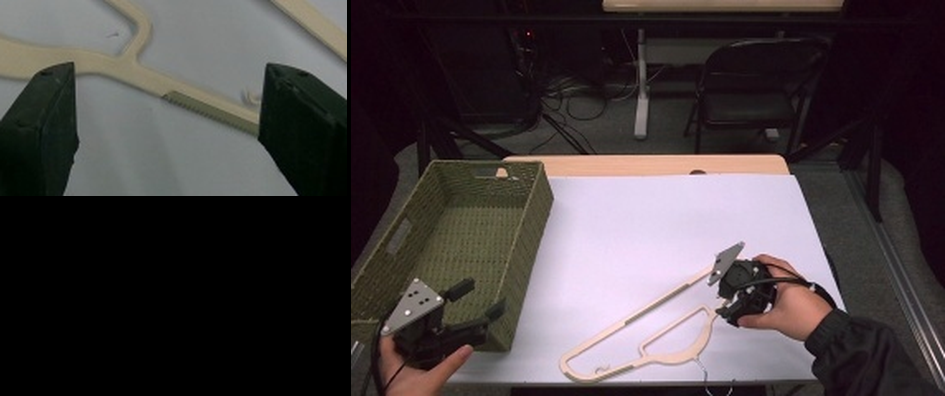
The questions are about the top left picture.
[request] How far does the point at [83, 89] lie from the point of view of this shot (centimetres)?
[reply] 18.0 centimetres.
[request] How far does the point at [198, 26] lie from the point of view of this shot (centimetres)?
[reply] 19.4 centimetres.
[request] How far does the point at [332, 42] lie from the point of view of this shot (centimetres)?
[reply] 21.0 centimetres.
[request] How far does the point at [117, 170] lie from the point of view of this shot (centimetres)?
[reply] 18.5 centimetres.
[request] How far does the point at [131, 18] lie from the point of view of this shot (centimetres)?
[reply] 18.4 centimetres.
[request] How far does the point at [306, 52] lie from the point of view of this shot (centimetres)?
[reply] 21.1 centimetres.
